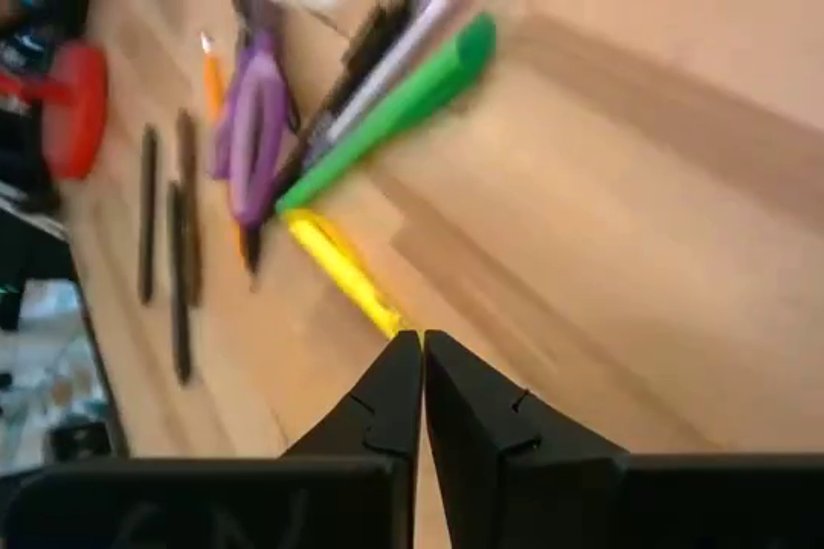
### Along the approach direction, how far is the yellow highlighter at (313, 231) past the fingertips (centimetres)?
~12.9 centimeters.

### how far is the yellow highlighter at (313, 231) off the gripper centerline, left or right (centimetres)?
Left: 4.4 centimeters.

